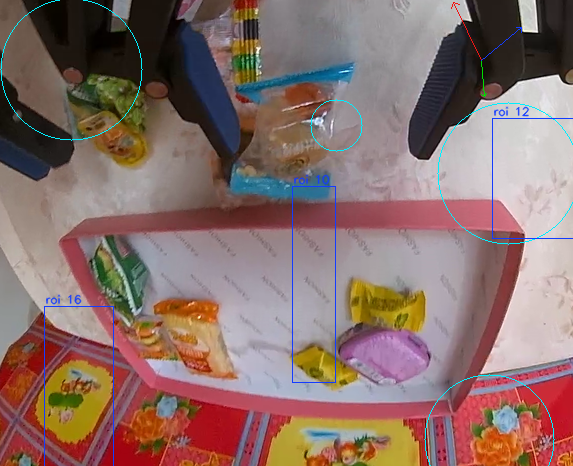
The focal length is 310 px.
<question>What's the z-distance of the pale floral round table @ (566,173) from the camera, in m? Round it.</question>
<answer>Relative to the camera, the pale floral round table @ (566,173) sits at a depth of 0.11 m.</answer>
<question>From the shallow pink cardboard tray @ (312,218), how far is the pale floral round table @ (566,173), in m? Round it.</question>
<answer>The distance from the shallow pink cardboard tray @ (312,218) to the pale floral round table @ (566,173) is 0.14 m.</answer>
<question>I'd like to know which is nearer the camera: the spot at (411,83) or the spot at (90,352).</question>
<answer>In the depth comparison of the spot at (411,83) and the spot at (90,352), the closer one is the spot at (411,83).</answer>
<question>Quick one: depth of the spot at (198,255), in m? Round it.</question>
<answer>The distance from the camera to the spot at (198,255) is 0.19 m.</answer>
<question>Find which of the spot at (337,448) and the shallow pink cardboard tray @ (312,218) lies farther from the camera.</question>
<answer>Between the spot at (337,448) and the shallow pink cardboard tray @ (312,218), the greater distance from the camera belongs to the spot at (337,448).</answer>
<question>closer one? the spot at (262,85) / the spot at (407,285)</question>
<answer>Of the spot at (407,285) and the spot at (262,85), the one nearer the lens is the spot at (262,85).</answer>
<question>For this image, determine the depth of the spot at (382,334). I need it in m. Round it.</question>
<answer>From where the picture was taken, the spot at (382,334) is about 0.17 m away.</answer>
